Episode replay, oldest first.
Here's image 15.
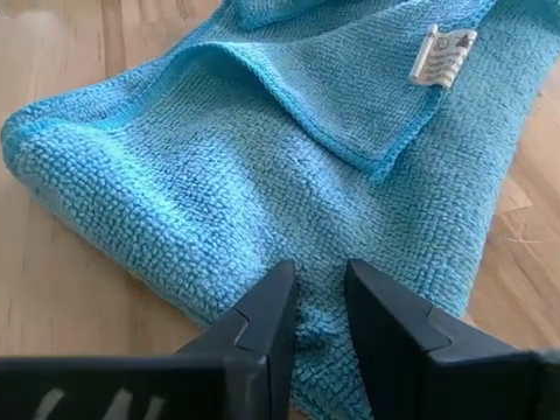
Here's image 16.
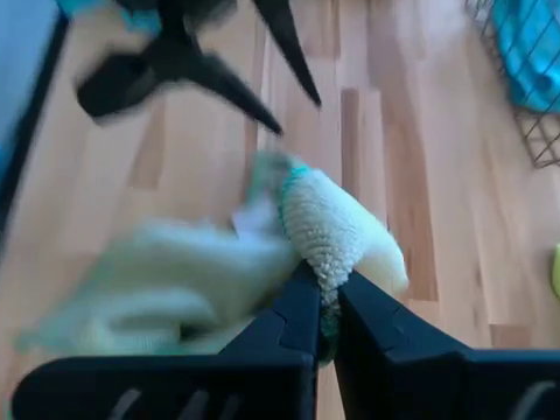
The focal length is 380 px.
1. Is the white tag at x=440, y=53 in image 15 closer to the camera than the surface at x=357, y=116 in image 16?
Yes.
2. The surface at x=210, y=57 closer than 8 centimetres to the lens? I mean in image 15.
No.
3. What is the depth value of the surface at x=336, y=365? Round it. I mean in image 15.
9 centimetres.
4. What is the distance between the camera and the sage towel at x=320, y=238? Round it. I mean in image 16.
10 centimetres.
